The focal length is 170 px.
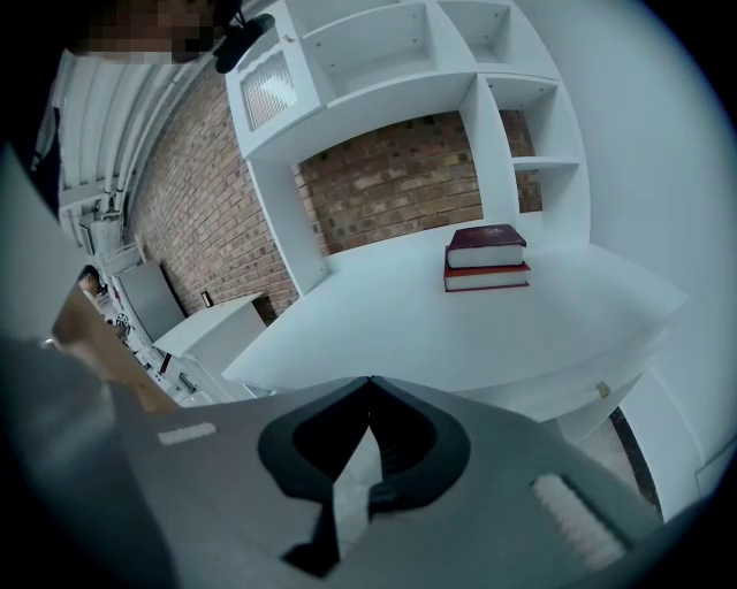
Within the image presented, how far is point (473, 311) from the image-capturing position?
10.34 inches

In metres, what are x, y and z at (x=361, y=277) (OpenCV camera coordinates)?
(-0.038, -0.046, 0.585)

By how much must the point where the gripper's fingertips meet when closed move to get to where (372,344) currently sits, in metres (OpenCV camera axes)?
(0.007, 0.031, 0.161)

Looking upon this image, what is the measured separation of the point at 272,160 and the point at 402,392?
75.3 cm

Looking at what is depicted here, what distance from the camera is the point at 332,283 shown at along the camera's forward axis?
622 mm

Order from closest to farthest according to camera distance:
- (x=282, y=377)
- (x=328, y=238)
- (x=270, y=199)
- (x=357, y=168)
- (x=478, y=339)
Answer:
(x=478, y=339) < (x=282, y=377) < (x=270, y=199) < (x=357, y=168) < (x=328, y=238)

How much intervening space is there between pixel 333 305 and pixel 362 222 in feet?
1.44

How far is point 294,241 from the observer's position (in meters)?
0.58

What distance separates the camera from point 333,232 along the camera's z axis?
768 mm

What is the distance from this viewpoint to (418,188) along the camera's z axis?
61.8 cm

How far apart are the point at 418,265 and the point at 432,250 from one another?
0.16 m

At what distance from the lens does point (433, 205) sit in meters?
0.64

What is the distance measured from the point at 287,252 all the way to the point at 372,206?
1.282 ft

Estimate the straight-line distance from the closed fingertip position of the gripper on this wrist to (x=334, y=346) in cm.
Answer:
19.7

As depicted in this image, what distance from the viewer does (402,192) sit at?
637 mm

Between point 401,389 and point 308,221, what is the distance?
2.460 ft

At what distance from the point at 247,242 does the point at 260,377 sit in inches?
36.85

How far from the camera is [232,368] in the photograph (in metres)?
0.30

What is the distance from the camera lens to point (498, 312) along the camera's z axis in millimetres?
240

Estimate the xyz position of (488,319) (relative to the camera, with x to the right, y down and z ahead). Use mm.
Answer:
(178, 43, 235)

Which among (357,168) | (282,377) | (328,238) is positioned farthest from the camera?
(328,238)

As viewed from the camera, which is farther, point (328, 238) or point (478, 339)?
point (328, 238)

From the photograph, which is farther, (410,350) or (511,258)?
(511,258)

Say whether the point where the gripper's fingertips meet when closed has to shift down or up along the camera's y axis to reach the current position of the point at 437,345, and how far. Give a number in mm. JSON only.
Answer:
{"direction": "down", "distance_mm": 22}

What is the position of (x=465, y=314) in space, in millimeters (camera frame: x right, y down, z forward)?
(152, 38, 262)

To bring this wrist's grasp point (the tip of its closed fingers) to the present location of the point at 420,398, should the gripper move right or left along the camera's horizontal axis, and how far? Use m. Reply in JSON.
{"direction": "right", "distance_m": 0.027}

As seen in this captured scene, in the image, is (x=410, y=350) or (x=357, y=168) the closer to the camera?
(x=410, y=350)
